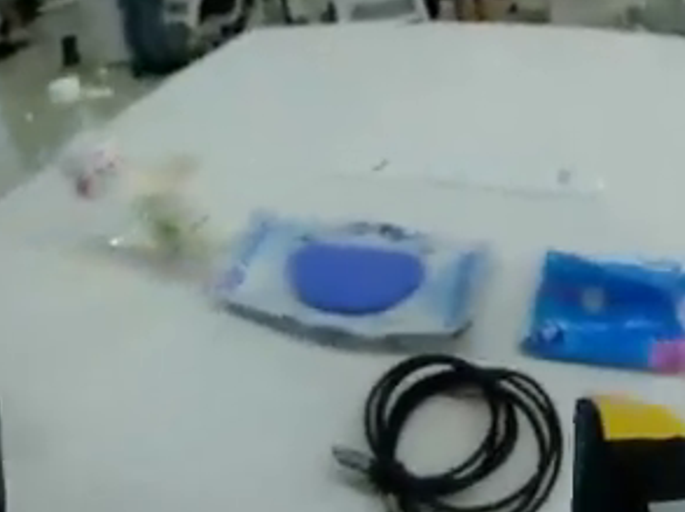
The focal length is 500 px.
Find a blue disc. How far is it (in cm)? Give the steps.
Pixel: (344, 279)
Endpoints: (287, 276), (420, 283)
Size in the image = √((420 − 287)² + (283 − 276)²) = 133 px
Physical size ≈ 10.5 cm
Distance from the camera = focal length × physical size ÷ size in the image = 500 × 10.5 ÷ 133 = 39.5 cm
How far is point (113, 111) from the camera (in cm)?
327.1
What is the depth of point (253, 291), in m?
0.39
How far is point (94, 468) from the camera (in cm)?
27.4
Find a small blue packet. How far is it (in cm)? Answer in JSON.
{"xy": [609, 314], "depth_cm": 27.8}
